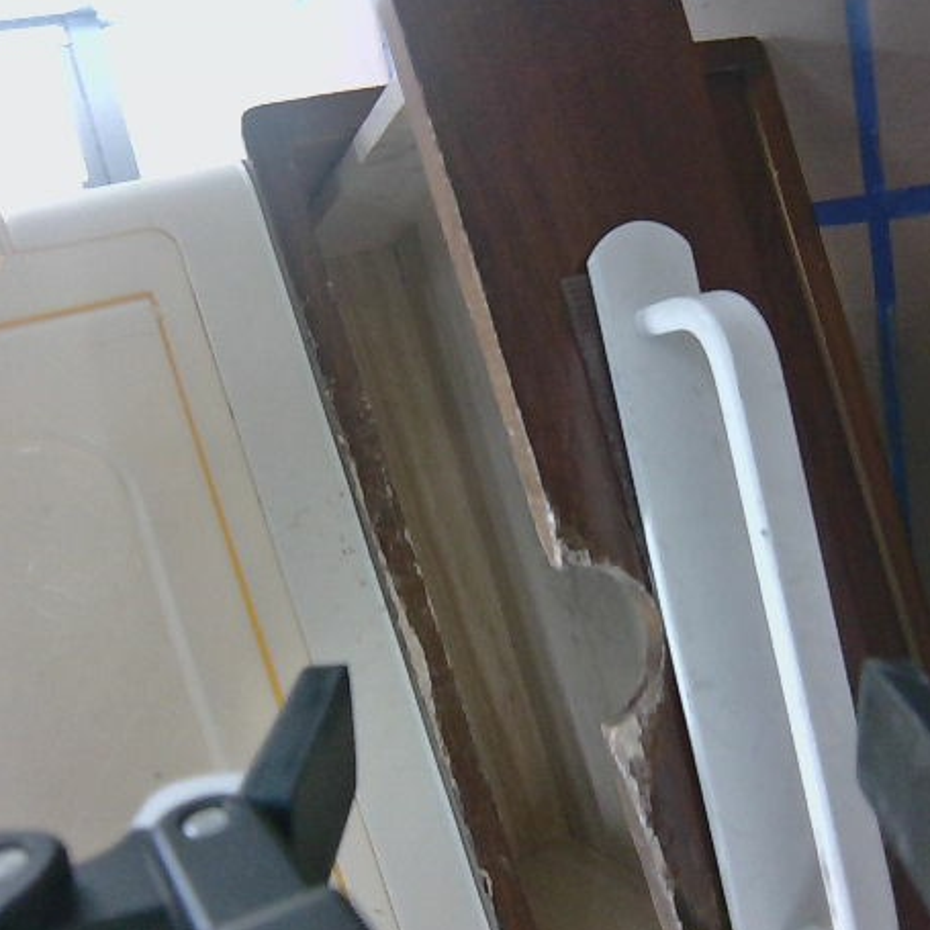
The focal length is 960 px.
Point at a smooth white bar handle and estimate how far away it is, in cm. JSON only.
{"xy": [708, 415], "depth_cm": 22.4}
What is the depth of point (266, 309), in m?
0.298
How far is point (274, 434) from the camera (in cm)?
29.6
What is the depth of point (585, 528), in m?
0.220
